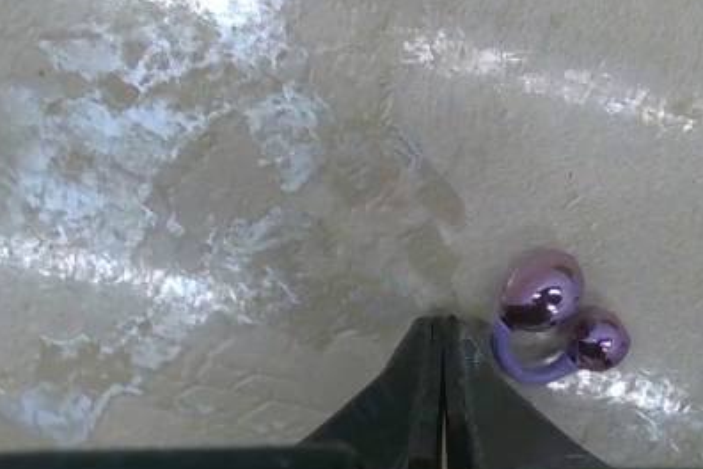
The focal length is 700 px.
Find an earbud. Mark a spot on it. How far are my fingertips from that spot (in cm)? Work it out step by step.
Where the fingertips would meet: at (444, 334), depth ≈ 14.9 cm
Earbud: at (540, 294), depth ≈ 14.5 cm
Forward = object depth − fingertip depth = 14.5 − 14.9 = -0.4 cm
Right of the fingertips ≈ 2.0 cm
Down from the fingertips ≈ -0.9 cm
Total distance = √(forward² + right² + down²) = √((-0.4)² + 2.0² + (-0.9)²) = 2.2 cm
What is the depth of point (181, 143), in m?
0.14
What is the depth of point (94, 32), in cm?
14.2
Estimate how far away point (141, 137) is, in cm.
14.5
